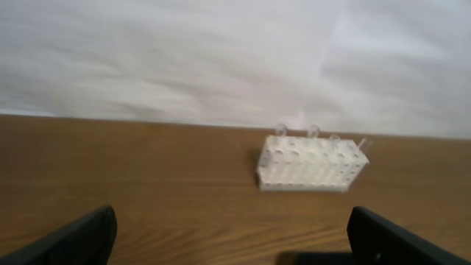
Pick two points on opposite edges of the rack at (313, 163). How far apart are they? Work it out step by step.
Actual size: about 19.6 cm
Edge pixels: (259, 159), (368, 160)
Size in pixels = sqrt((368 - 259)^2 + (160 - 159)^2) = 109 px
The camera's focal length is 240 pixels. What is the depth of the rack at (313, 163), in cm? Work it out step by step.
Depth = focal length * actual size / size in pixels = 240 * 19.6 / 109 = 43.2 cm
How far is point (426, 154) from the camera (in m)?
0.62
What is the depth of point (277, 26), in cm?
44.3
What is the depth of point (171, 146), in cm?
51.1
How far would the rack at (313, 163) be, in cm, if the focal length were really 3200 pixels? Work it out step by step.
Depth = focal length * actual size / size in pixels = 3200 * 19.6 / 109 = 575.4 cm
